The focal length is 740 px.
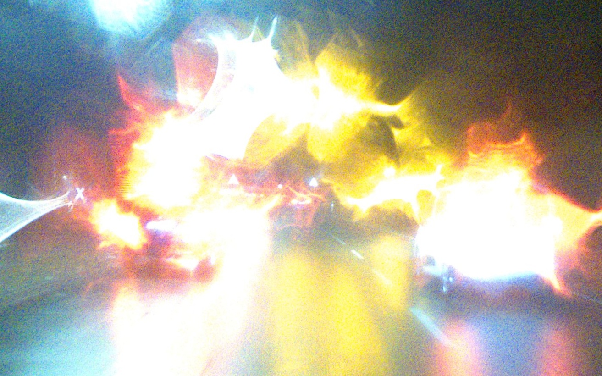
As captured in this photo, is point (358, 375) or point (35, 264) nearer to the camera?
point (358, 375)

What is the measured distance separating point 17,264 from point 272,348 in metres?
9.71

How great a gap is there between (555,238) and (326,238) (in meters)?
66.8

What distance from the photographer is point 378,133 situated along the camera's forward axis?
63.3 metres

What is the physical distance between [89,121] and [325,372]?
147ft

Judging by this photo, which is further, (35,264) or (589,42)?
(589,42)

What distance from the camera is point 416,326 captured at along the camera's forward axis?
8944 millimetres

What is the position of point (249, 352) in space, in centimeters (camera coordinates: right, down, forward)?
(-52, 159, 752)

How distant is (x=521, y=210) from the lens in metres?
10.8

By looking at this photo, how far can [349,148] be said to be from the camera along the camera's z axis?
3040 inches

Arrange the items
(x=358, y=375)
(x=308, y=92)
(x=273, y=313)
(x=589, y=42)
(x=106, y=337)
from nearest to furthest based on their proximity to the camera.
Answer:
(x=358, y=375), (x=106, y=337), (x=273, y=313), (x=589, y=42), (x=308, y=92)

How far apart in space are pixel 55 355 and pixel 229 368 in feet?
6.36

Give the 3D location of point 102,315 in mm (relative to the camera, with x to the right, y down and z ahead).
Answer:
(-2619, 1611, 9926)

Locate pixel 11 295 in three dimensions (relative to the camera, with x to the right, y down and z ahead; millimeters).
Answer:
(-4505, 1597, 11806)

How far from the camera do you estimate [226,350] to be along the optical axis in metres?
7.48

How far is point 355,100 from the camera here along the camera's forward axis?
39221 mm

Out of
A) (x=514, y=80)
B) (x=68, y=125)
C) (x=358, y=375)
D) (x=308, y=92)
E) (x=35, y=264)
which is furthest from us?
(x=68, y=125)

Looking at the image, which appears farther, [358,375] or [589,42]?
[589,42]

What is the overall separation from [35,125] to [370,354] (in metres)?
44.5

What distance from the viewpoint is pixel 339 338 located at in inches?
325

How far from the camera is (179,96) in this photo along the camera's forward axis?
2963 cm

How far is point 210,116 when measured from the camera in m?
29.8

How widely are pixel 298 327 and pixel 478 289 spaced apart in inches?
128
